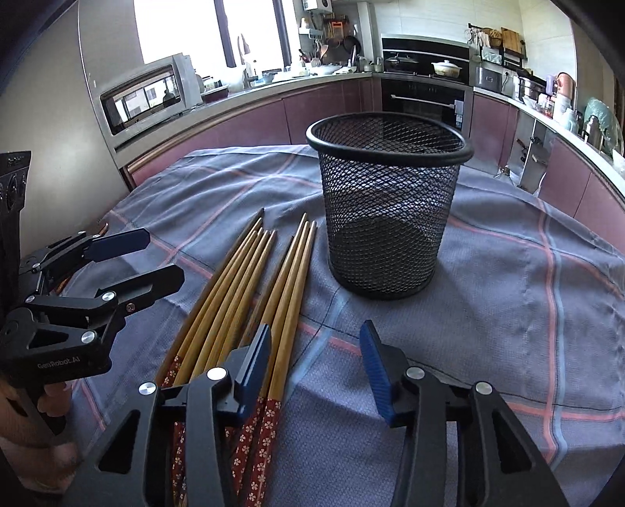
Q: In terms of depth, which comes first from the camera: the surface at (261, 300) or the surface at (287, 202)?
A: the surface at (261, 300)
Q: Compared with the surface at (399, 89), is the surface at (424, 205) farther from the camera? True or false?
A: false
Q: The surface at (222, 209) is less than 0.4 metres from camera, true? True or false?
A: true
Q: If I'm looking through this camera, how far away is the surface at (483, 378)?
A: approximately 0.100 metres
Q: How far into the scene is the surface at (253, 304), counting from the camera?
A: approximately 0.158 metres
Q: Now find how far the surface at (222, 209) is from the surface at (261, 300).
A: approximately 0.142 metres
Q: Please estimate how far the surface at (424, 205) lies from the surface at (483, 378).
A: approximately 0.101 metres
